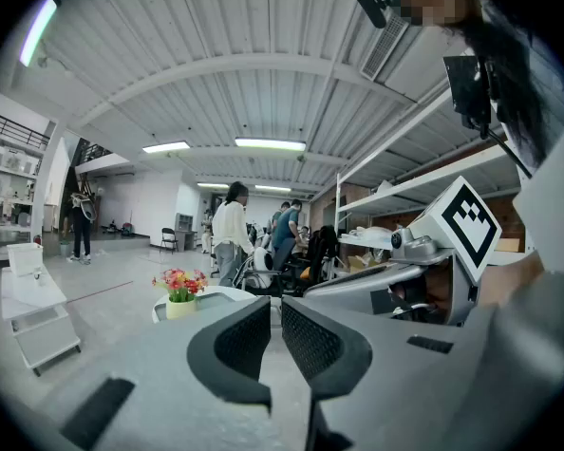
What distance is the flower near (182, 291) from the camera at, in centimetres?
about 40.8 centimetres
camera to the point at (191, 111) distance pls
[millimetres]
about 1833 millimetres
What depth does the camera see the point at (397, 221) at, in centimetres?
about 157.3 centimetres
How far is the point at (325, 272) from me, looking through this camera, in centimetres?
about 202.7 centimetres
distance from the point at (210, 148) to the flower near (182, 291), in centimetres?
about 357.3 centimetres
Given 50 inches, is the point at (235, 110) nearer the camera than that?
no
